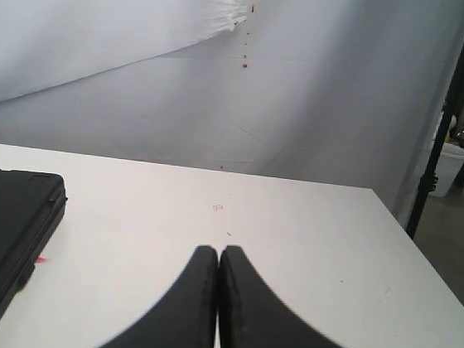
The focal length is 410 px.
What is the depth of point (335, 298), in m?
0.449
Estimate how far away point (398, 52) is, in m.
0.917
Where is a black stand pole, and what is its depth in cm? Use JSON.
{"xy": [427, 180], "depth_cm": 98.9}
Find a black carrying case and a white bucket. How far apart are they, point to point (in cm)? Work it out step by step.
Black carrying case: at (4, 213), depth ≈ 41.5 cm
White bucket: at (451, 159), depth ≈ 248.7 cm
Difference across the image ≈ 165.9 cm
Depth difference = 248.7 − 41.5 = 207.2 cm
Total distance = √(difference across the image² + depth difference²) = √(165.9² + 207.2²) = 265.4 cm
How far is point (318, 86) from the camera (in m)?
0.947
